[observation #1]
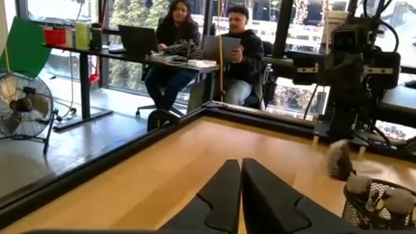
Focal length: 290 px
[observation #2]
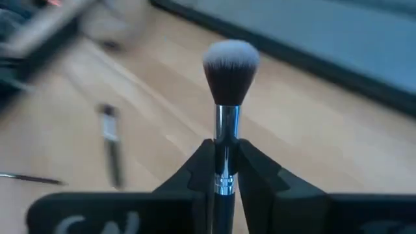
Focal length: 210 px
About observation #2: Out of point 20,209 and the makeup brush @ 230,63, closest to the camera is the makeup brush @ 230,63.
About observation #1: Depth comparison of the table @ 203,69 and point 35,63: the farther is point 35,63.
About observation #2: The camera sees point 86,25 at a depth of 0.47 m.
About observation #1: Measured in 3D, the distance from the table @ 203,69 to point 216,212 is 2.15 m.
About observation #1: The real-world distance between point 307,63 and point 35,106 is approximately 2.53 m.
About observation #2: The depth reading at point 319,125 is 0.28 m.
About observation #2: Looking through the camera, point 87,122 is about 0.35 m away.
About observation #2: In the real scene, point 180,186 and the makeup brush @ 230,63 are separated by 0.05 m, point to point.
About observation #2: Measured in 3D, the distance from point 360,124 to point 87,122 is 0.41 m.
